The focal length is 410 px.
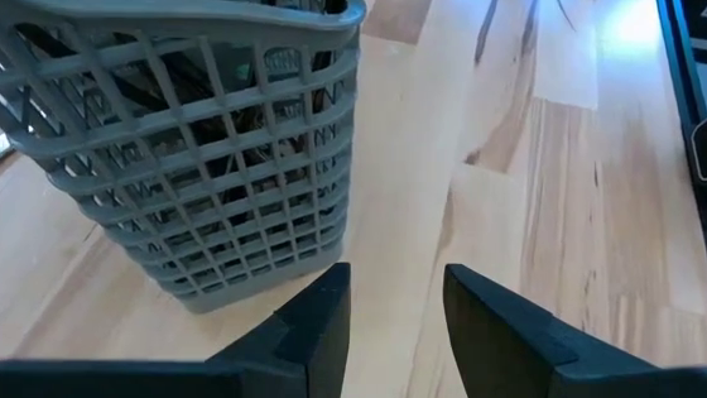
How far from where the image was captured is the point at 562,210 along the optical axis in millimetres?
239

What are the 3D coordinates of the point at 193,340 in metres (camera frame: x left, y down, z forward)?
(0.075, 0.066, 0.188)

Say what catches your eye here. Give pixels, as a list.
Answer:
- grey wire-mesh caddy [183,145]

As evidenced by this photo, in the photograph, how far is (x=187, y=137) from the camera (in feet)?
0.356

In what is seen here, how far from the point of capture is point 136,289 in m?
0.201

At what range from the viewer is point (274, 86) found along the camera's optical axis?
0.352 feet

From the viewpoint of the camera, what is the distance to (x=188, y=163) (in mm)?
116

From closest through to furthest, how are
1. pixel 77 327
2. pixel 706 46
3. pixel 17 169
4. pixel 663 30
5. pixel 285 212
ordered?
pixel 285 212
pixel 77 327
pixel 17 169
pixel 663 30
pixel 706 46

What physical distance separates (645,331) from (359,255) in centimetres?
14.8

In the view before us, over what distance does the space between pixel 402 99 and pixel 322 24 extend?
0.646ft

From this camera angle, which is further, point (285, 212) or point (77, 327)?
point (77, 327)

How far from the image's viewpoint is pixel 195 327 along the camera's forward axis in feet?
0.629

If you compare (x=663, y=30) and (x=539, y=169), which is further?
(x=663, y=30)

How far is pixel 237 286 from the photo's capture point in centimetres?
18.7

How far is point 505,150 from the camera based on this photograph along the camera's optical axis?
263mm

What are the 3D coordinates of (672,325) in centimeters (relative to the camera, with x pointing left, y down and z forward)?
(-16.0, 6.3, 20.3)

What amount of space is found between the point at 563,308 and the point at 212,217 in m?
0.175

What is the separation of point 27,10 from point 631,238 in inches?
10.76
